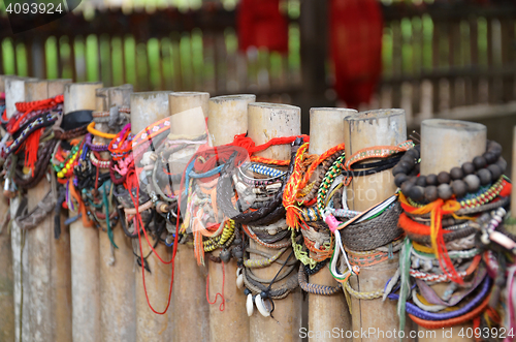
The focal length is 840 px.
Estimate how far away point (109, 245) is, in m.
0.862
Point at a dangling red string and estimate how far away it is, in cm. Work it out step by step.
Location: (218, 293)
Opposite edges: (219, 309), (221, 261)
Size in pixels = sqrt((221 - 219)^2 + (309 - 261)^2) = 48 px
True size ≈ 4.3 cm
Depth = focal length * true size / size in pixels = 840 * 4.3 / 48 = 75.2 cm
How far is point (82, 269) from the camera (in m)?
0.900
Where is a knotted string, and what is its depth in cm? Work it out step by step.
Location: (438, 230)
Opposite edges: (428, 204), (459, 284)
Size in pixels = sqrt((459 - 428)^2 + (284 - 204)^2) = 86 px
True size ≈ 6.0 cm
Depth = focal length * true size / size in pixels = 840 * 6.0 / 86 = 58.6 cm
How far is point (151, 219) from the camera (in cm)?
79.7
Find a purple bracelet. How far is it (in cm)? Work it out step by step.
Location: (447, 314)
Opposite edges: (408, 312), (484, 298)
Size in pixels = sqrt((484 - 408)^2 + (312 - 298)^2) = 77 px
True size ≈ 5.6 cm
Depth = focal length * true size / size in pixels = 840 * 5.6 / 77 = 61.1 cm
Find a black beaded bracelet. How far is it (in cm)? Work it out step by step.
Location: (451, 179)
Opposite edges: (395, 183), (506, 166)
Size in pixels = sqrt((506 - 395)^2 + (183 - 166)^2) = 112 px
True size ≈ 7.7 cm
Depth = focal length * true size / size in pixels = 840 * 7.7 / 112 = 57.8 cm
